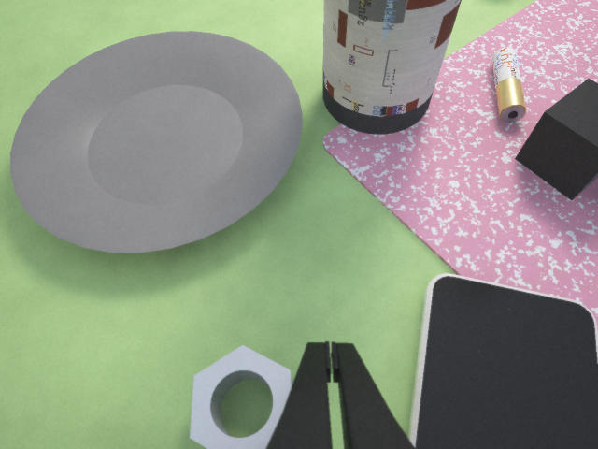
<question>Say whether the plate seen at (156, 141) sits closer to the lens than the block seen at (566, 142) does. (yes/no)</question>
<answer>No.</answer>
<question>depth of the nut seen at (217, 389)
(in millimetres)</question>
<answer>Approximately 172 mm.</answer>
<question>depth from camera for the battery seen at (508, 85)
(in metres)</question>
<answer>Approximately 0.251 m.</answer>
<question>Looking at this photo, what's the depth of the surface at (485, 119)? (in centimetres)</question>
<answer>Approximately 25.7 cm.</answer>
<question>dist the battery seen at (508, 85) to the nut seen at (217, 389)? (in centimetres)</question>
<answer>Approximately 22.8 cm.</answer>
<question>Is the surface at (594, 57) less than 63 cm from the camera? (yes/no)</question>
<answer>Yes.</answer>
